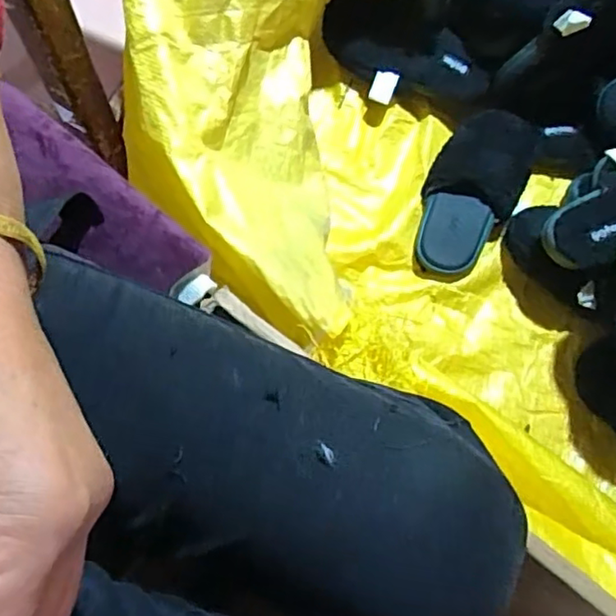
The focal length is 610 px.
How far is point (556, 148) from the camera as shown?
0.768 metres

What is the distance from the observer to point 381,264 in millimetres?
734

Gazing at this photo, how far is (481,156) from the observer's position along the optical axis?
0.737m

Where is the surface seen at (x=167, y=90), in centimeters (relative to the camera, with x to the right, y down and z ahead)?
(-10.8, -16.8, 46.1)

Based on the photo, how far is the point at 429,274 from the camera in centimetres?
73.0

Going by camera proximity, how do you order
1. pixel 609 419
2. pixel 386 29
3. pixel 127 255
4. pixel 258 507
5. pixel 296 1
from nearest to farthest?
pixel 258 507
pixel 127 255
pixel 296 1
pixel 609 419
pixel 386 29

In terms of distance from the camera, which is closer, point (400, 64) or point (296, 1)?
point (296, 1)

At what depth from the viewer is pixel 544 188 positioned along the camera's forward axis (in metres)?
0.776

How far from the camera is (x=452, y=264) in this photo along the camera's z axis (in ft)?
2.370

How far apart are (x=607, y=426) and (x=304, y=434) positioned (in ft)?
1.720

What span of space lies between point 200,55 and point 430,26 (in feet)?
1.226

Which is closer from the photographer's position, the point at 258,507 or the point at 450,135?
the point at 258,507

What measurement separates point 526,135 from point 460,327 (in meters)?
0.243

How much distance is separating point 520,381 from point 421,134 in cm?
33.4

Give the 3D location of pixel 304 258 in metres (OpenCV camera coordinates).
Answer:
(-0.003, -0.041, 0.496)

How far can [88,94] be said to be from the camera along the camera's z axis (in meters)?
0.560

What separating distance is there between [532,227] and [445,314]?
0.467 ft

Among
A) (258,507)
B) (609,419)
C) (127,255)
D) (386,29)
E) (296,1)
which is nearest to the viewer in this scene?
(258,507)

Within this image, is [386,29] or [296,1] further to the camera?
[386,29]

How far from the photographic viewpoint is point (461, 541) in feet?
0.803

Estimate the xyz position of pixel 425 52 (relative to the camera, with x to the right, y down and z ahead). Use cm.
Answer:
(14.6, -32.0, 76.1)

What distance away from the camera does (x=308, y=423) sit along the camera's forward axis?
26.3cm

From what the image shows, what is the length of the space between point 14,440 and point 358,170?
684mm
